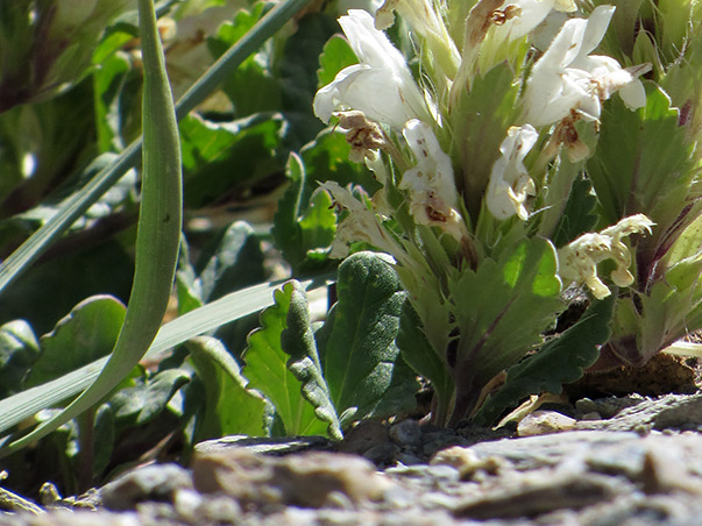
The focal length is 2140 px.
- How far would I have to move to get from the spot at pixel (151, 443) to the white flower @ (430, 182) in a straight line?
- ~0.086m.
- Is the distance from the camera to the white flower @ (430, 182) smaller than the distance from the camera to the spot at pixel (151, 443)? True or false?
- True.
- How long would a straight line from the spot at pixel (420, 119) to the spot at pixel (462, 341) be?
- ~0.031m.
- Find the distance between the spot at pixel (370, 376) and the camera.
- ~0.304m.
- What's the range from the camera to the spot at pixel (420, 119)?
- ~0.291m.
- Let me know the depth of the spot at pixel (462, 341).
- ~0.294m.
